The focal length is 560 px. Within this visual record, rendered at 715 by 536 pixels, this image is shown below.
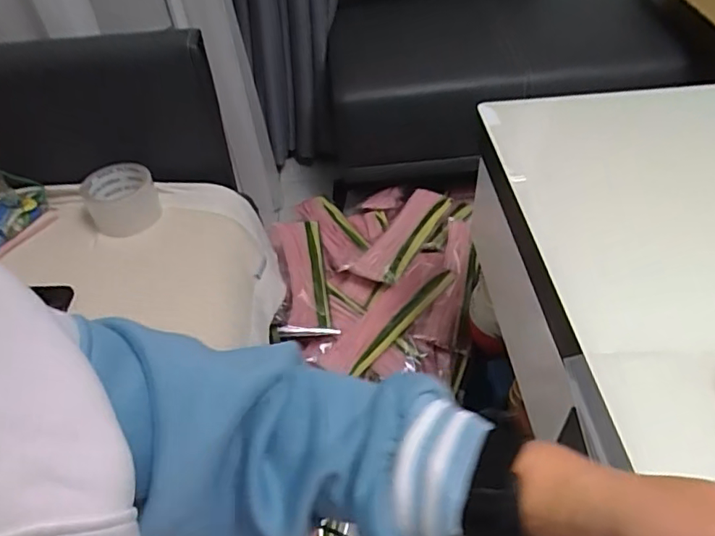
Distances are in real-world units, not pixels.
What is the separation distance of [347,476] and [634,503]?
138 mm

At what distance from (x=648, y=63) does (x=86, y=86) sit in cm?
114.3

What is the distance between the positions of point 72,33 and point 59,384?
0.818 metres

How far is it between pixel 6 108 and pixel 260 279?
25.40 inches

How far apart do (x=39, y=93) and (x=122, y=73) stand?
0.223 meters

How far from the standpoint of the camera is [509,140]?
2.644ft

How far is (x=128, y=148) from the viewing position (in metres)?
1.058

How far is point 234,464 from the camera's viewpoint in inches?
11.64

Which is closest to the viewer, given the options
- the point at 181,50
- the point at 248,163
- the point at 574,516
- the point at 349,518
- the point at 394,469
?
the point at 574,516

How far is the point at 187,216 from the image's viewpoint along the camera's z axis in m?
0.843

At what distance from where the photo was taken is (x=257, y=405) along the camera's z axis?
0.996ft

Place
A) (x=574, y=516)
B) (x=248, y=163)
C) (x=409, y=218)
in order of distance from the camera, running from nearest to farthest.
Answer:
(x=574, y=516)
(x=409, y=218)
(x=248, y=163)

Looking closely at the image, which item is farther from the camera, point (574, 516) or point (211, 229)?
point (211, 229)

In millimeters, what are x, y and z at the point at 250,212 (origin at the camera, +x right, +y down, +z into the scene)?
(-166, -86, 867)

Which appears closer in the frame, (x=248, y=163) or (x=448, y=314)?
(x=448, y=314)

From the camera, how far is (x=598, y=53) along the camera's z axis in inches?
47.74

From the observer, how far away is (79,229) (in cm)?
83.3

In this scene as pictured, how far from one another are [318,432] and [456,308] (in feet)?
2.432

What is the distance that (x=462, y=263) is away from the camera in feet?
3.605

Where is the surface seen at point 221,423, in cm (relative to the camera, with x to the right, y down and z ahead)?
(-7.1, 8.1, 29.1)

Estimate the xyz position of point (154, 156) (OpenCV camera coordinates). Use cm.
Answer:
(-38.2, -20.9, 104.8)

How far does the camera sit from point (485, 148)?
82.8cm

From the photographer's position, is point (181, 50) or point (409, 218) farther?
point (409, 218)
